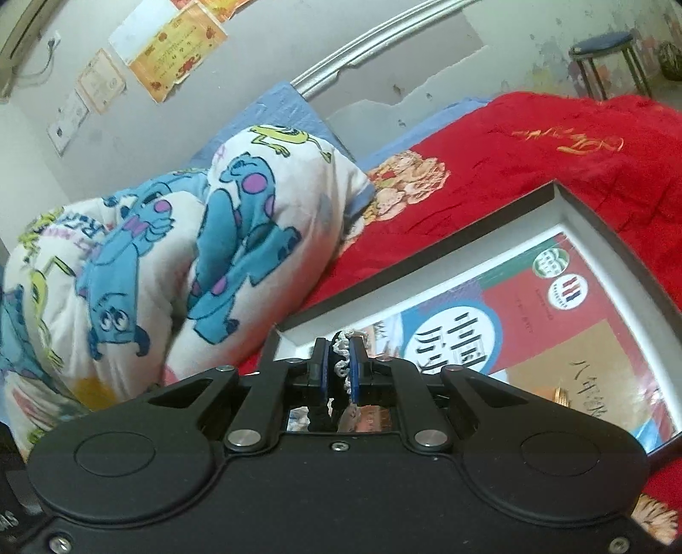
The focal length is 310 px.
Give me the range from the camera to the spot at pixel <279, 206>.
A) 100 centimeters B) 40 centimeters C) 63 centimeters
B)
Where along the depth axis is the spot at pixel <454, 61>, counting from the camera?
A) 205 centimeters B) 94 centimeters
B)
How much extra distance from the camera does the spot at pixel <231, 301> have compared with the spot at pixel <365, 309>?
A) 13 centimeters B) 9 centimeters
B)
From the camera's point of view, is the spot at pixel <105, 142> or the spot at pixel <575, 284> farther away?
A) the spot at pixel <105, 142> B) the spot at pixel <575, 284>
A)
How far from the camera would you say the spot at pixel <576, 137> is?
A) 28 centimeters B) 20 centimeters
A)
